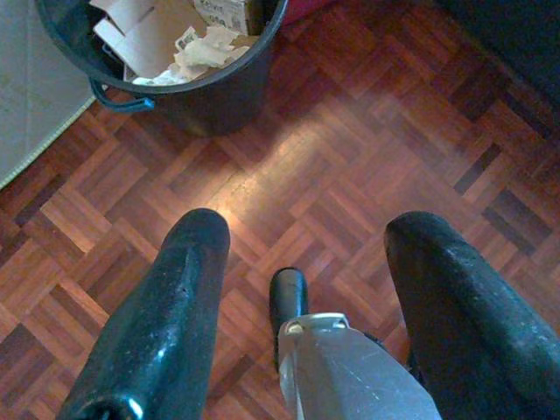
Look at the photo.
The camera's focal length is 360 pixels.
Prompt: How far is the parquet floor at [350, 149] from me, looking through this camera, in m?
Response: Maybe 0.679 meters.

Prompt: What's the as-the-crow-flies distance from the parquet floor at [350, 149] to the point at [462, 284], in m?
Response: The distance is about 0.634 meters.

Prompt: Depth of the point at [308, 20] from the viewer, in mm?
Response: Somewhere near 690 millimeters.

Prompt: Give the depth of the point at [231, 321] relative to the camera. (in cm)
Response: About 65.3 centimeters from the camera.

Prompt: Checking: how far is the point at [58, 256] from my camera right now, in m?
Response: Close to 0.655 meters.

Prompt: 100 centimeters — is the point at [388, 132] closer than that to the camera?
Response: yes

